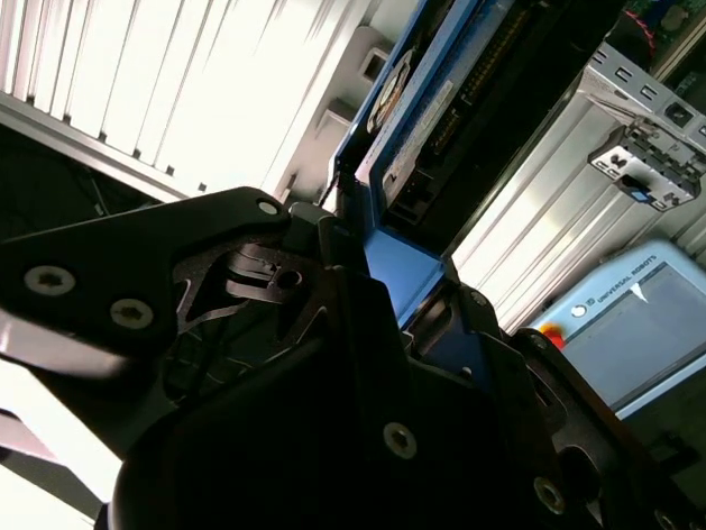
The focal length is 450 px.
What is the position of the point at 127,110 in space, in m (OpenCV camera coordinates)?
(-0.243, -0.167, 0.474)

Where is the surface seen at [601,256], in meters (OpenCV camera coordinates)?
(0.306, -0.010, 0.543)

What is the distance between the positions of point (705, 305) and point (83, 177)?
157.4 centimetres

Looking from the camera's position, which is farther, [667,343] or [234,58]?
[667,343]

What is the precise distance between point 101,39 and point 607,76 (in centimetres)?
45.7

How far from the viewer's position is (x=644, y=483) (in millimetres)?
90

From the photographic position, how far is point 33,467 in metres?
0.407

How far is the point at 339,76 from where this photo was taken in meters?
0.444

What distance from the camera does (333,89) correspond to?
450 mm

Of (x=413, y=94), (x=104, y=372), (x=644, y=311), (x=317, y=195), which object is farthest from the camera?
(x=644, y=311)

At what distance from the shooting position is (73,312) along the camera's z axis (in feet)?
0.210

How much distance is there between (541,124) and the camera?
11.4cm

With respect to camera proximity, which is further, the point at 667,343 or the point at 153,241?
the point at 667,343

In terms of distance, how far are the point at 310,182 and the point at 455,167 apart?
1.277ft

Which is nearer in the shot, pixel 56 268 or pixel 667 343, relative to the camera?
pixel 56 268

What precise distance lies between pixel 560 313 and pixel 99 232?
0.562 meters

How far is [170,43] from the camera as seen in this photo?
43.8cm

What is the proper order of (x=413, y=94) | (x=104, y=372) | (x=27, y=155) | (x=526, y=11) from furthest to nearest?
(x=27, y=155) → (x=413, y=94) → (x=526, y=11) → (x=104, y=372)

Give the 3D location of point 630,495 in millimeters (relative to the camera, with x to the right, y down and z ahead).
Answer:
(55, 46, 87)

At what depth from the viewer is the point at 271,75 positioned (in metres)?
0.450

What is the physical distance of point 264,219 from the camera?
0.103 m

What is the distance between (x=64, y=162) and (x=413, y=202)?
157.0 centimetres

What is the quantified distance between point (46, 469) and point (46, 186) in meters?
1.290
